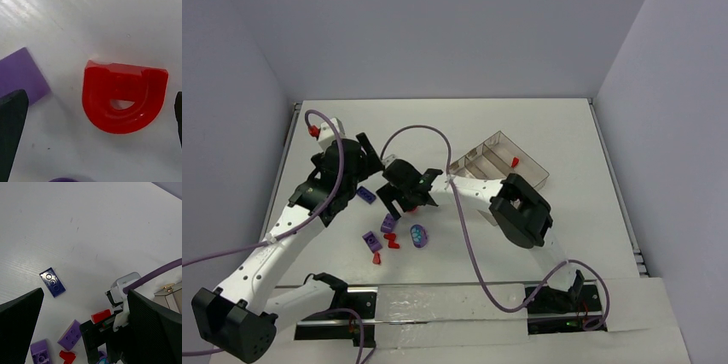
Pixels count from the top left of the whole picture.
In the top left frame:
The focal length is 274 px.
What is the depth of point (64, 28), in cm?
16.1
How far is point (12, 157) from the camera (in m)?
0.130
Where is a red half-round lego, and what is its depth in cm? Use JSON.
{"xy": [125, 96], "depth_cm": 15.5}
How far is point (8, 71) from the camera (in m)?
0.154
